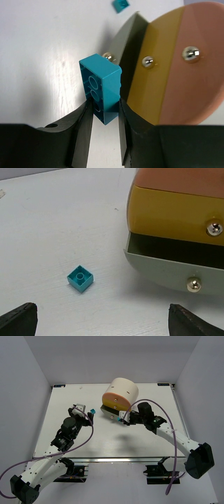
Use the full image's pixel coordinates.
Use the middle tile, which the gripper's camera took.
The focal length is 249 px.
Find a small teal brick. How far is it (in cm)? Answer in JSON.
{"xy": [79, 279], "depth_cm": 41.5}
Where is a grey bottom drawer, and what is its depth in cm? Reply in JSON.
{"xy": [197, 276], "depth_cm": 36.4}
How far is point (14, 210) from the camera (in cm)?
52.9
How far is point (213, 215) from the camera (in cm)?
32.0
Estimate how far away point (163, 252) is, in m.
0.385
